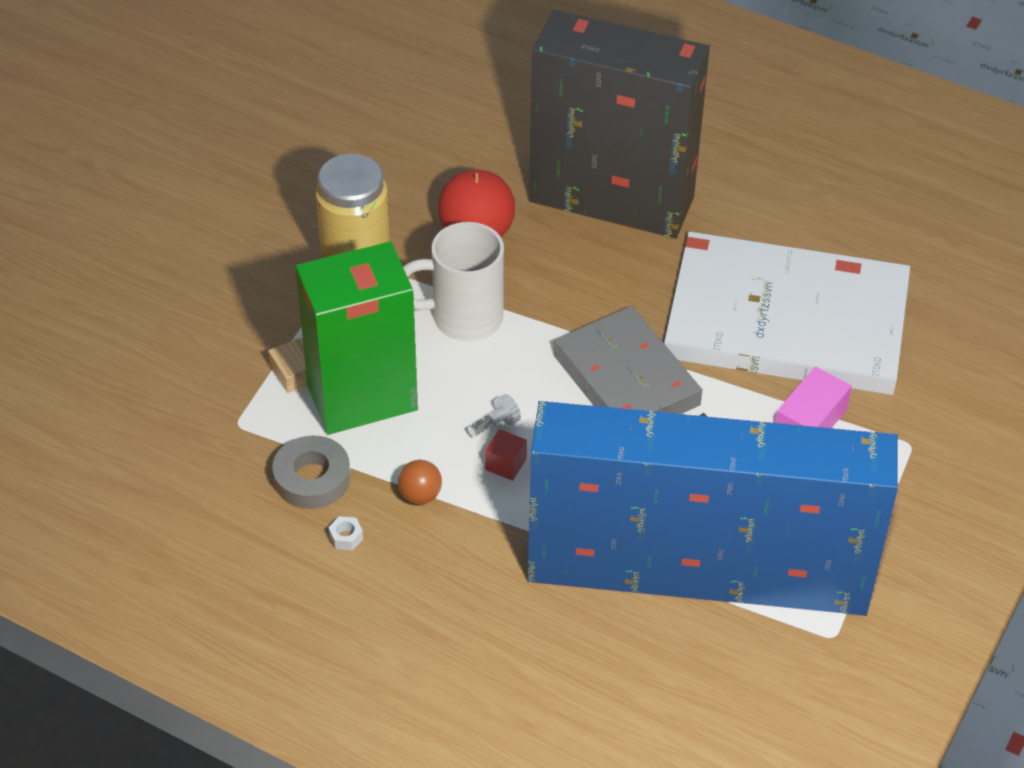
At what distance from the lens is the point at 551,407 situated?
1703 mm

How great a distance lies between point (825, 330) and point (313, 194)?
53.4 cm

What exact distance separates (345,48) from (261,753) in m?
1.061

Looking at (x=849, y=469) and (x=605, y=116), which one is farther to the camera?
(x=605, y=116)

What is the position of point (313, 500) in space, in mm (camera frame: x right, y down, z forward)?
(-175, 103, 1851)

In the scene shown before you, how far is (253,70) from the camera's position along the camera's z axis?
7.338 feet

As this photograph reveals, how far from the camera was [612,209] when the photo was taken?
6.819 ft

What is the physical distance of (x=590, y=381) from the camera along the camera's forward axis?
1.926 m

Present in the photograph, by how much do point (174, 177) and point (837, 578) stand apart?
0.811 m

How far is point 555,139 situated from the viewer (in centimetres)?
203.4

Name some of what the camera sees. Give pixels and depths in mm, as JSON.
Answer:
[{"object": "block", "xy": [289, 365], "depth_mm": 1938}]

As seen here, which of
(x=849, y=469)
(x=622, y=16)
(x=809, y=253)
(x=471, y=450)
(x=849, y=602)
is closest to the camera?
(x=849, y=469)

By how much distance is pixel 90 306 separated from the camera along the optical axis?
201.5 centimetres

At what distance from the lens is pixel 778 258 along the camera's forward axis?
6.672ft

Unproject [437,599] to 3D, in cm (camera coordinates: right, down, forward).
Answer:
(-6.4, 18.5, 179.8)

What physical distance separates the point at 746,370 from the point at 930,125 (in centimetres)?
40.3

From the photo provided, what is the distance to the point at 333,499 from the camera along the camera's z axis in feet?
6.104

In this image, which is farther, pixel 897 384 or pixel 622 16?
pixel 622 16
